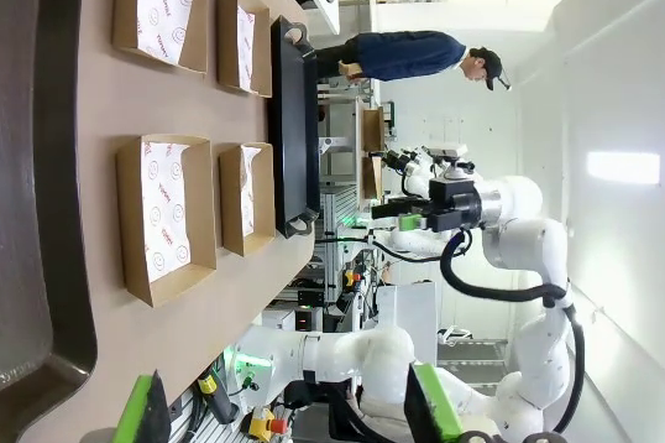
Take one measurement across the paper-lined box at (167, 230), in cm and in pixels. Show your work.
Physical size ≈ 15.8 cm
Edge pixels: (163, 135), (170, 300)
Size in the image = sqrt((170 - 163)^2 + (300 - 135)^2) = 165 px
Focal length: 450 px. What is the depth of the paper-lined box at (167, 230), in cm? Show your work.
Depth = focal length * physical size / size in the image = 450 * 15.8 / 165 = 43.1 cm
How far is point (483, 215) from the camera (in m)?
0.72
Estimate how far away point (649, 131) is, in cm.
207.6
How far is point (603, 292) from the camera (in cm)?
266.8
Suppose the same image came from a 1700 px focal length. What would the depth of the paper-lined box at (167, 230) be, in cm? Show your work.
Depth = focal length * physical size / size in the image = 1700 * 15.8 / 165 = 162.8 cm
